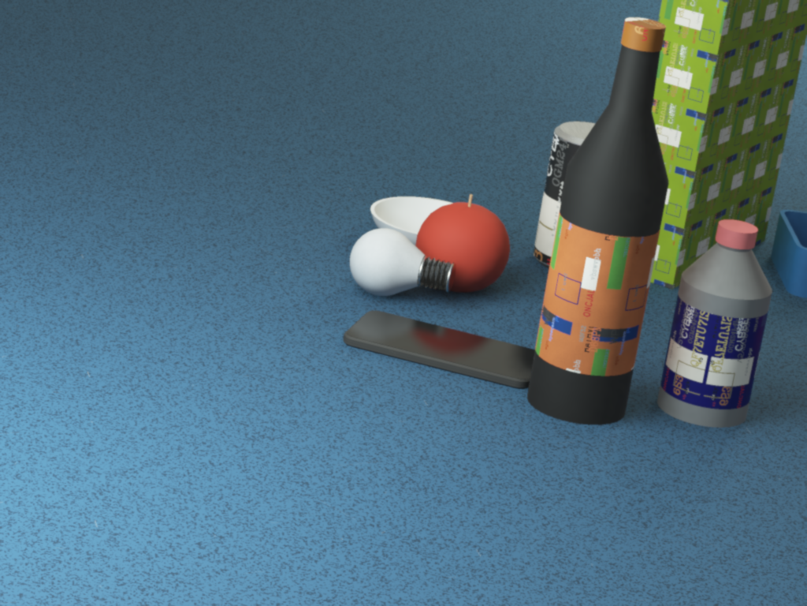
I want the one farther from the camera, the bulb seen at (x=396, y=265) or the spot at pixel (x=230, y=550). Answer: The bulb seen at (x=396, y=265)
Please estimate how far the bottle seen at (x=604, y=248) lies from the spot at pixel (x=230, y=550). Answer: Approx. 0.41 metres
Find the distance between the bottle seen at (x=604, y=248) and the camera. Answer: Approx. 1.92 metres
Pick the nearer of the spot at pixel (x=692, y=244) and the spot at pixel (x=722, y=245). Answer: The spot at pixel (x=722, y=245)
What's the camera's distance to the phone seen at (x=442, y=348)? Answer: Approx. 2.06 metres
